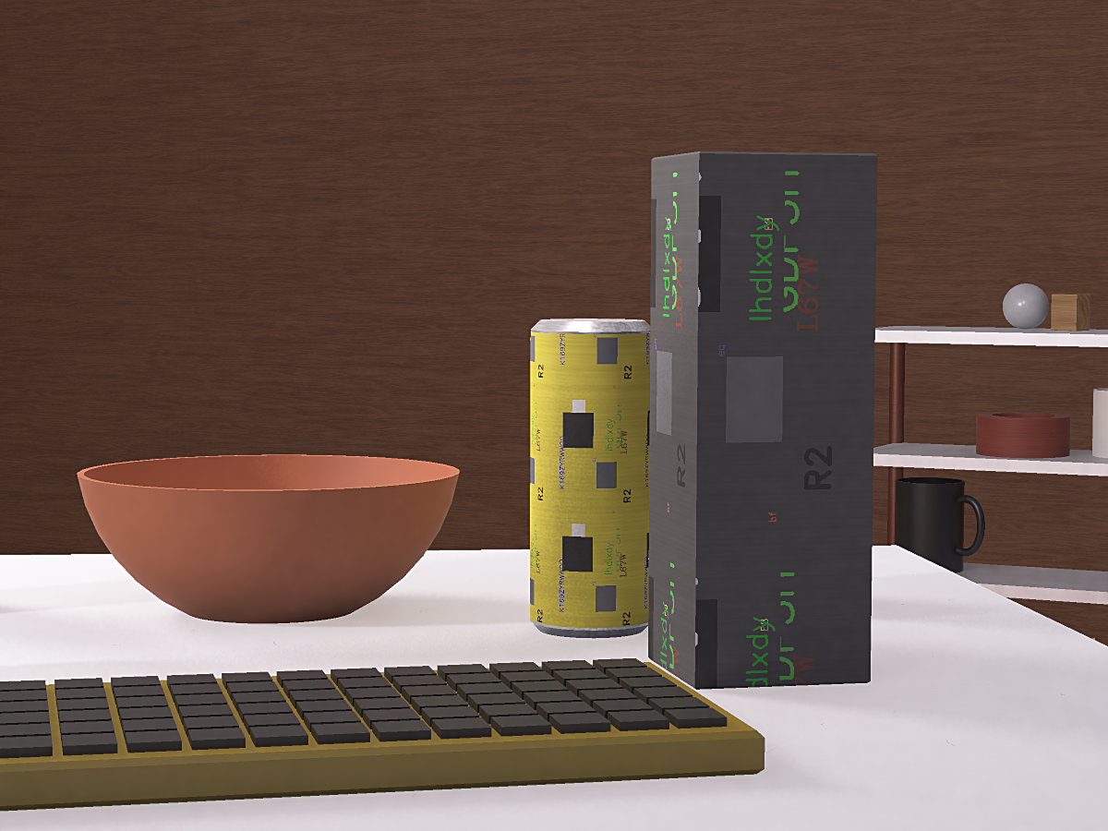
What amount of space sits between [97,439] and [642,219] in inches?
56.11

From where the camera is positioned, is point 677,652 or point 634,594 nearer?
point 677,652

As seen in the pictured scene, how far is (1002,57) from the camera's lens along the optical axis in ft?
14.472

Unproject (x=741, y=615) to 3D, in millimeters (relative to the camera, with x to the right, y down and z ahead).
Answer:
(71, 75, 891)

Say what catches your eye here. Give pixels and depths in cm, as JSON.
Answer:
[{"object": "can", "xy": [589, 476], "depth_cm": 99.7}, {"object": "keyboard", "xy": [358, 732], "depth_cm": 72.6}]

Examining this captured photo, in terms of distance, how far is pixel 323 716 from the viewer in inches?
29.58

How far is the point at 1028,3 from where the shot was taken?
438.4cm

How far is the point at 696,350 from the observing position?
881mm

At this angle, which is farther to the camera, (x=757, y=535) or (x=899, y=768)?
(x=757, y=535)

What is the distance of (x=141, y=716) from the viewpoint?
0.749 metres

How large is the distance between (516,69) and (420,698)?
4143 millimetres

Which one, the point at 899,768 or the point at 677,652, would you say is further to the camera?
the point at 677,652

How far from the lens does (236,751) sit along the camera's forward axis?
71.3 centimetres

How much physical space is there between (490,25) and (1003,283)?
119.5 centimetres

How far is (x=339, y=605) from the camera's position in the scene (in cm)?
104.1

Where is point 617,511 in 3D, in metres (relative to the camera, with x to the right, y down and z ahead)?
(0.027, 0.040, 1.000)

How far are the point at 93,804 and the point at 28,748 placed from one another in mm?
26

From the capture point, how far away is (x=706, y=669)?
890 millimetres
